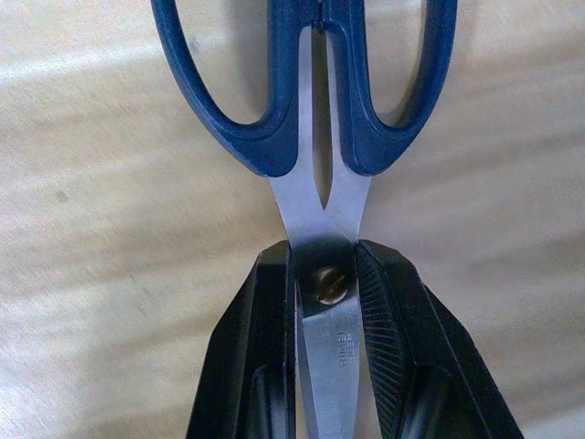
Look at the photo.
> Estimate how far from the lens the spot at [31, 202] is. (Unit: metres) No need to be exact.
0.10 m
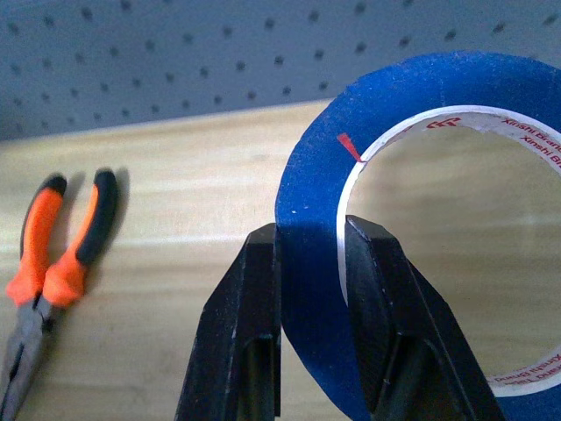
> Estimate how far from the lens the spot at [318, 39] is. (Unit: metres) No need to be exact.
0.21 m
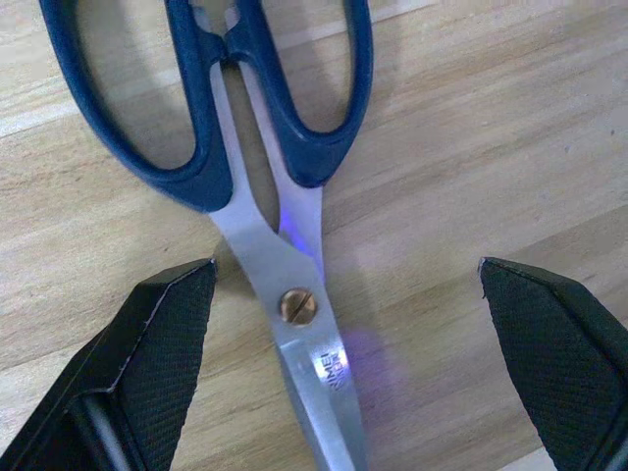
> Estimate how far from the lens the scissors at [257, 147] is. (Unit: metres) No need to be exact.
0.10 m
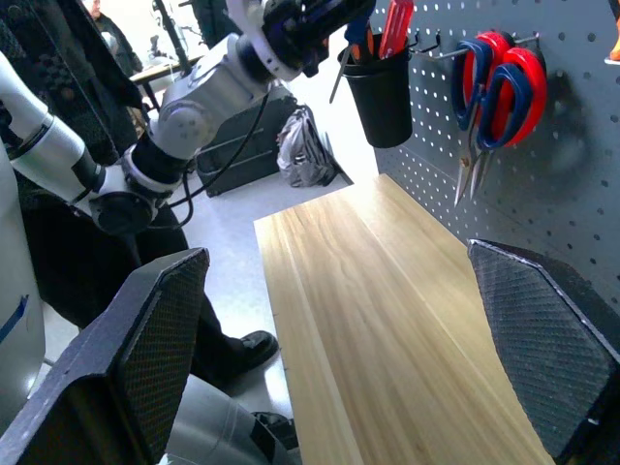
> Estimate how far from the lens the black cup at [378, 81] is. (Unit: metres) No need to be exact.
0.40 m
